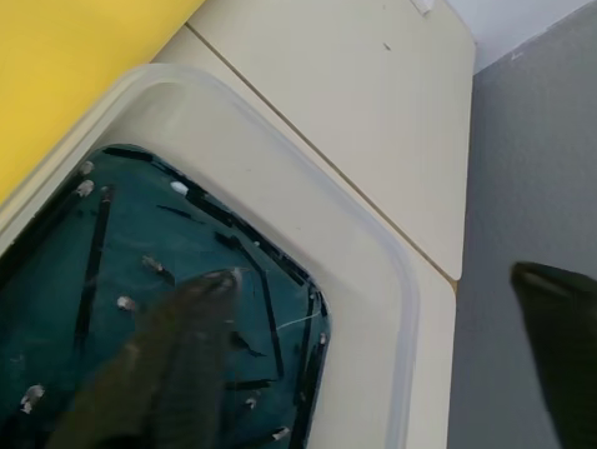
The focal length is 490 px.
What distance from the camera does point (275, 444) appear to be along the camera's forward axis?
196 millimetres

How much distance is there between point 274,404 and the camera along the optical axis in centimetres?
20.2

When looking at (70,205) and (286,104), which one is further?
(286,104)

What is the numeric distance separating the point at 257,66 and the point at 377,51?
0.17 metres

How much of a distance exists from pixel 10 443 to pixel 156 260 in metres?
0.07

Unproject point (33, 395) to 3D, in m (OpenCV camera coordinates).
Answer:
(-0.076, 0.049, 0.145)

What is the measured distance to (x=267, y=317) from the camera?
21.5 centimetres

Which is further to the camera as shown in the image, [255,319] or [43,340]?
[255,319]

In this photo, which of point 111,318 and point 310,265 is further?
point 310,265

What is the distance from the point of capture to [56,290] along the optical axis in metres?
0.16

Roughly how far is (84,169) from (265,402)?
113 mm

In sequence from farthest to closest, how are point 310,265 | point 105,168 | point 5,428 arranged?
1. point 310,265
2. point 105,168
3. point 5,428

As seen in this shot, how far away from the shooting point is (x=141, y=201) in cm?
19.0

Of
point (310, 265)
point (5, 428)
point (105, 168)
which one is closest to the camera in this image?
point (5, 428)

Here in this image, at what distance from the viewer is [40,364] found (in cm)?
14.9

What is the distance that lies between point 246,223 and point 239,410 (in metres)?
0.08

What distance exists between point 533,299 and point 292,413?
14.4cm

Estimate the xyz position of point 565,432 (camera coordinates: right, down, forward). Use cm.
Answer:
(4.2, 3.2, 7.3)

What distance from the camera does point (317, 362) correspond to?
0.731 feet

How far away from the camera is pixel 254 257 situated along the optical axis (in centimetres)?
22.1

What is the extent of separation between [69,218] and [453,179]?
1.172 feet

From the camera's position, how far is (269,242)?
23.0cm

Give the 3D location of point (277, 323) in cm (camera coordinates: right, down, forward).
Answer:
(-0.9, 4.4, 21.7)
